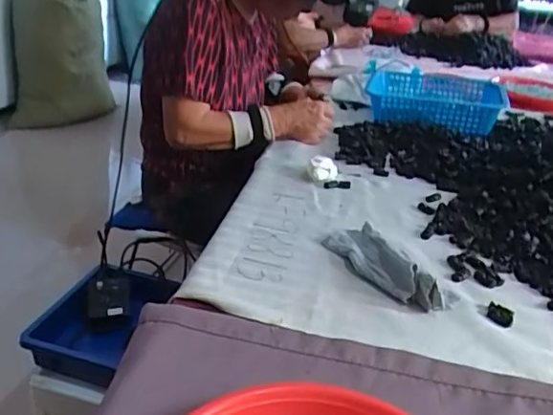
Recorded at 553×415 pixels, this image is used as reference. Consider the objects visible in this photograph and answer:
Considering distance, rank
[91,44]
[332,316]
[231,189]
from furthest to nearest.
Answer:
[91,44]
[231,189]
[332,316]

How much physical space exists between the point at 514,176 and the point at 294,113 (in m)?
0.405

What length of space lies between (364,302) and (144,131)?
681 mm

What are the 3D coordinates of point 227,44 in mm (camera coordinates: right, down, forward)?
(-92, -306, 1021)

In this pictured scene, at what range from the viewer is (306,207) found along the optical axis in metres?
0.819

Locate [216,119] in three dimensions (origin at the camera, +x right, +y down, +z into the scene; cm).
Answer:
(-11.2, -16.6, 102.0)

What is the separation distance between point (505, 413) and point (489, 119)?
80.6 cm

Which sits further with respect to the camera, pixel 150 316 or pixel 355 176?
pixel 355 176

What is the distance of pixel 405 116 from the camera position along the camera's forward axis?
122.5 centimetres

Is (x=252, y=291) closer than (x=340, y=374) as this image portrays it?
No

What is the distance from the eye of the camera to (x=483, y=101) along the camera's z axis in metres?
1.205

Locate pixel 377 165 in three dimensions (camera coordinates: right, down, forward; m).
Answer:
(0.189, -0.078, 1.021)

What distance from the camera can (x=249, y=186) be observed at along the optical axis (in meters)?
0.866

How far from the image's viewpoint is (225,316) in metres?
0.570

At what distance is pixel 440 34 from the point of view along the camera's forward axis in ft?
7.548

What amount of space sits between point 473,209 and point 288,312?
0.385 metres

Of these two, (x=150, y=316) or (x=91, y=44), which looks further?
(x=91, y=44)

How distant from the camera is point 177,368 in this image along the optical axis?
19.69 inches

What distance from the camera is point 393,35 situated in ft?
7.505

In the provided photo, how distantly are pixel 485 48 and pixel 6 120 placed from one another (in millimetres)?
1907

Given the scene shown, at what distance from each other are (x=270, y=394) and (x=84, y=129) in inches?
77.03

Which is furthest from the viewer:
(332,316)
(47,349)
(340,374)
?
(47,349)

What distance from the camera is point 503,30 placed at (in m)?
2.465
